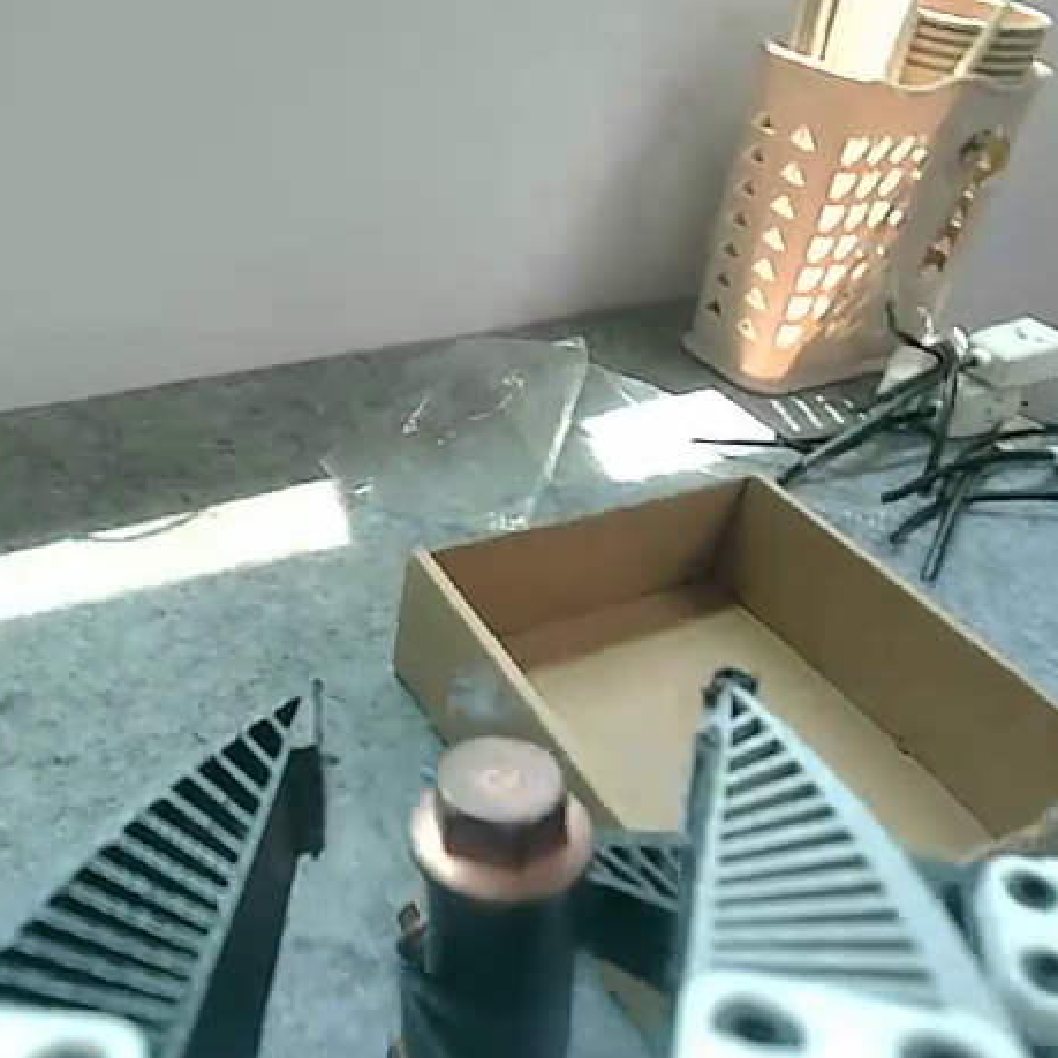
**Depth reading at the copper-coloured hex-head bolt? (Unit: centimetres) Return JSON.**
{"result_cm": 11.8}

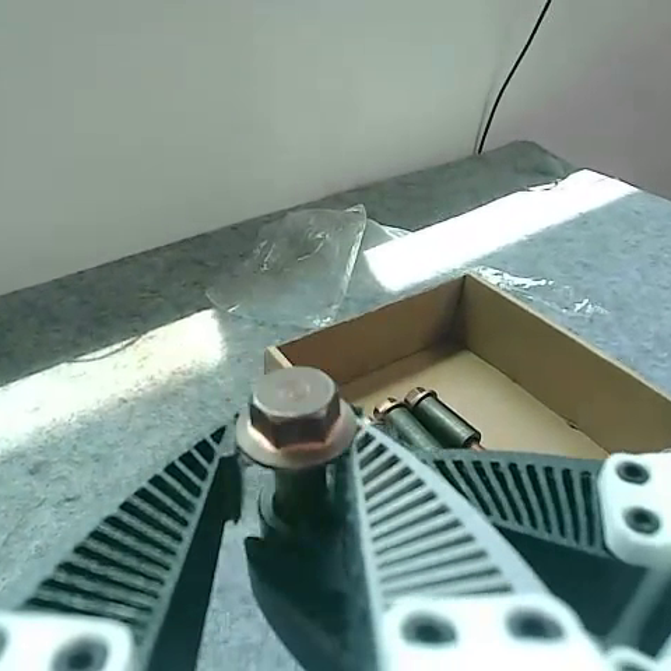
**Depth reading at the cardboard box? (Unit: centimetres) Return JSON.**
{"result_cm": 37.1}

